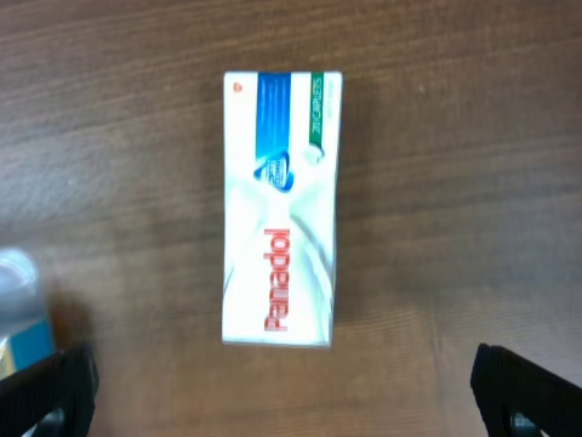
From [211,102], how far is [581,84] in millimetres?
179

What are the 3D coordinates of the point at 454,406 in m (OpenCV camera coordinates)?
(0.086, 0.098, 0.204)

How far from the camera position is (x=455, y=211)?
0.637 ft

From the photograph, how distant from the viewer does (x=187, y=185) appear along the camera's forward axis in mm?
202

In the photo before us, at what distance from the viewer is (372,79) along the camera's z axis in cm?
19.0

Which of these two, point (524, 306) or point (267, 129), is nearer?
point (267, 129)

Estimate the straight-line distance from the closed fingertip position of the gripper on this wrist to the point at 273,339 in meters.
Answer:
0.09

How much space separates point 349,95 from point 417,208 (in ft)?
0.21

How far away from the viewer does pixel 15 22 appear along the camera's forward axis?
199mm

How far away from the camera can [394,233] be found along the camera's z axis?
197 mm

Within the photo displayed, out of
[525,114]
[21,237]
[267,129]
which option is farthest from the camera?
[21,237]

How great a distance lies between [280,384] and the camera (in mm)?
209

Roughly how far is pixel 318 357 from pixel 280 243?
0.07 m

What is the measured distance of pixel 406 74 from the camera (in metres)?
0.19

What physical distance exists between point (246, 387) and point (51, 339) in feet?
0.35

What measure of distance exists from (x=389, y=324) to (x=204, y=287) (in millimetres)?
98

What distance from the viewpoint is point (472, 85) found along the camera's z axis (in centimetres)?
18.8

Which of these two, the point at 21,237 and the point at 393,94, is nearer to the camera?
the point at 393,94

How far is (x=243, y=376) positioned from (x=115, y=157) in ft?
0.44

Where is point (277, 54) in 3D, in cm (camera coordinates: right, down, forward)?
(-0.7, -8.0, 19.2)

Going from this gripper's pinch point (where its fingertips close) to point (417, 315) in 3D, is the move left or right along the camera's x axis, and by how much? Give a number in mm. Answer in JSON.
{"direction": "right", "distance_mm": 64}

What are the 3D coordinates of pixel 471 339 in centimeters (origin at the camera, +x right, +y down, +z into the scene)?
(9.2, 6.2, 20.0)

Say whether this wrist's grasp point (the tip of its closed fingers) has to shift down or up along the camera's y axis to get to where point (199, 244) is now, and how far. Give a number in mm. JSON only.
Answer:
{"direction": "up", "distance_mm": 21}

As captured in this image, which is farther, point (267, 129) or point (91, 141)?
point (91, 141)

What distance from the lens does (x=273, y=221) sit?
0.556 ft

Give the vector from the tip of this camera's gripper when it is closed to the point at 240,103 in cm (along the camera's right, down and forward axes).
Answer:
(-2.2, -8.3, 7.3)

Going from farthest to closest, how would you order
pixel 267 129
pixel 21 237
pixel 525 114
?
pixel 21 237 > pixel 525 114 > pixel 267 129
